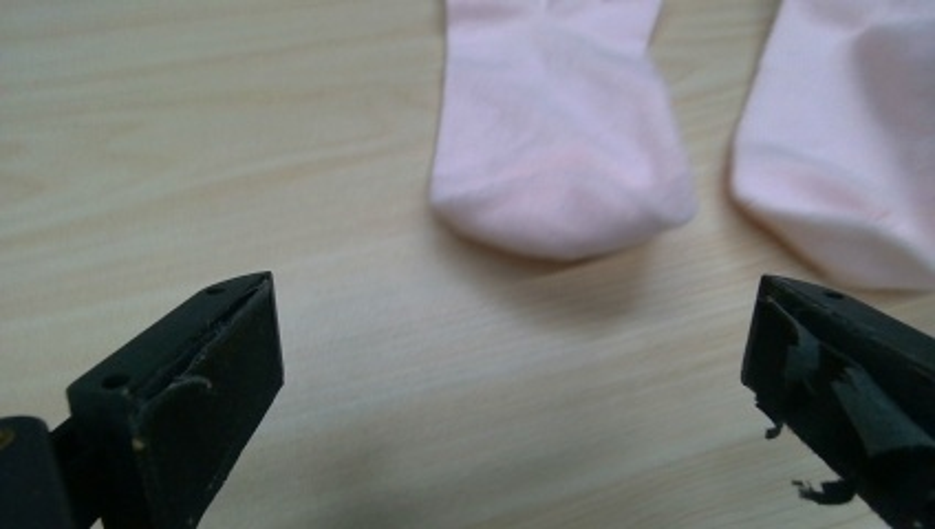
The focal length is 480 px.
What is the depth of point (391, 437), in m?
0.12
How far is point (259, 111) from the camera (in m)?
0.17
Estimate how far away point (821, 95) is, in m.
0.18
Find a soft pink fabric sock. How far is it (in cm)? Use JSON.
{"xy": [563, 184], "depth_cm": 12.9}
